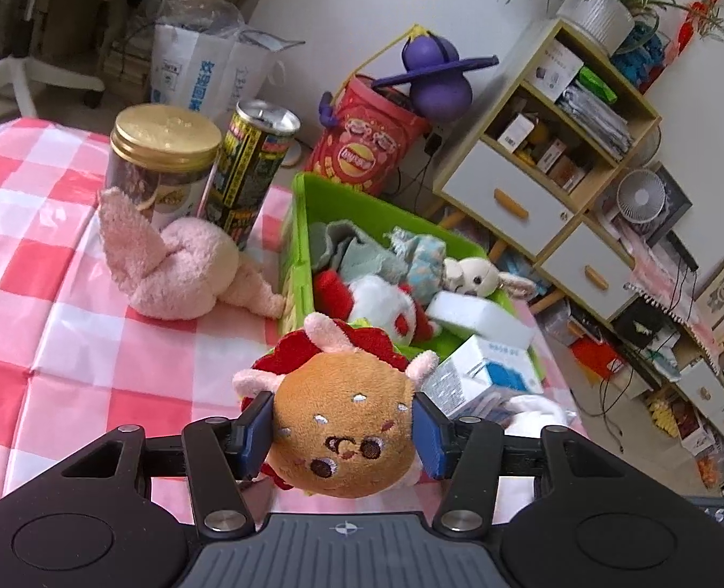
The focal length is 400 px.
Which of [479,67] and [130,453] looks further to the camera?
[479,67]

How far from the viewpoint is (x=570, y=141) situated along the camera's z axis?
105.4 cm

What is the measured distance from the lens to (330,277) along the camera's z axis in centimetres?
29.6

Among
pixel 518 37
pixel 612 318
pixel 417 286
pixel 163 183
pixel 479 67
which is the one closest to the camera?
pixel 163 183

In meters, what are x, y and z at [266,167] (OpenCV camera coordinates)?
(-0.073, -0.099, 0.296)

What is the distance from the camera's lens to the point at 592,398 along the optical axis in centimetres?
123.4

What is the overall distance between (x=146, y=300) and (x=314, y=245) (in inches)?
5.85

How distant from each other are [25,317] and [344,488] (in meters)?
0.241

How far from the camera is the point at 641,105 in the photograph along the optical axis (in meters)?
0.804

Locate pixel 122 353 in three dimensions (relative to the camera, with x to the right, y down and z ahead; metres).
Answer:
(-0.160, 0.039, 0.232)

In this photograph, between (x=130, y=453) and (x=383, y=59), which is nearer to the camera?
(x=130, y=453)

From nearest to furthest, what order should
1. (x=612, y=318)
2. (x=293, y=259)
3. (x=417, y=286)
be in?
(x=293, y=259) < (x=417, y=286) < (x=612, y=318)

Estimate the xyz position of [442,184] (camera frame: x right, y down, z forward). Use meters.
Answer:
(0.223, -0.304, 1.066)

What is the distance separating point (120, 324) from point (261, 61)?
3.122 ft

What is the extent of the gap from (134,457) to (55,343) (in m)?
0.203

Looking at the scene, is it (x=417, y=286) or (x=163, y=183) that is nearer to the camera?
(x=163, y=183)

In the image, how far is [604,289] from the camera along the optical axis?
115.1 centimetres

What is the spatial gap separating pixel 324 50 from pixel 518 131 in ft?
2.184

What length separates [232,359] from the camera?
0.277 meters

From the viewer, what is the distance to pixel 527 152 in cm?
102.3

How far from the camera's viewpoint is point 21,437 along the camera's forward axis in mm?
156

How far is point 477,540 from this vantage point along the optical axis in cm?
5.6

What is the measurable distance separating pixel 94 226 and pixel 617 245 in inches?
52.62
